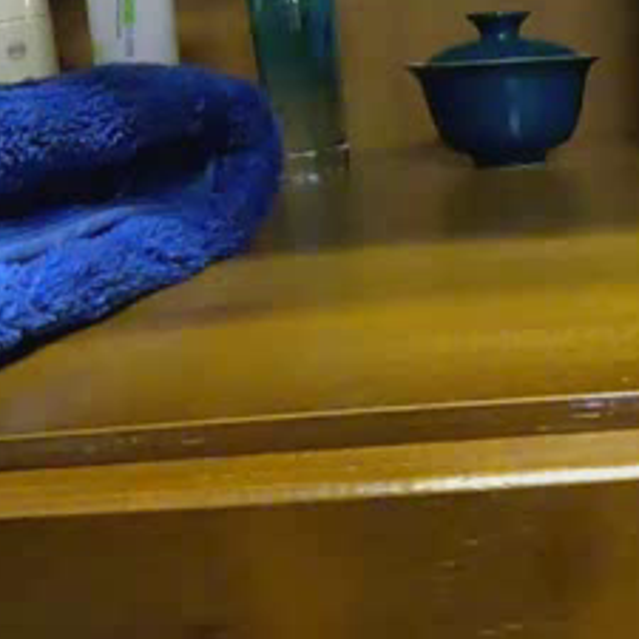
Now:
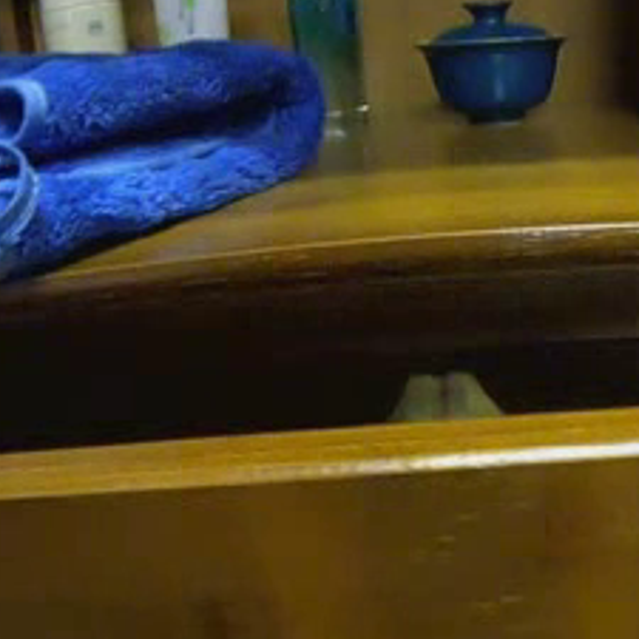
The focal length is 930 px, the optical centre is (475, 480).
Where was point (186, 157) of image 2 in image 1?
[67, 238]
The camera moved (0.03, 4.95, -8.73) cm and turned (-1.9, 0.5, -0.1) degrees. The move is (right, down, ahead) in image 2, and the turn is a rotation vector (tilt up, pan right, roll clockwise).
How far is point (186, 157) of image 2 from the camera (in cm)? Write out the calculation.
Same point in image 1: (67, 238)
Lens distortion: too large to triangulate
Depth by eye ≈ 26.8 cm
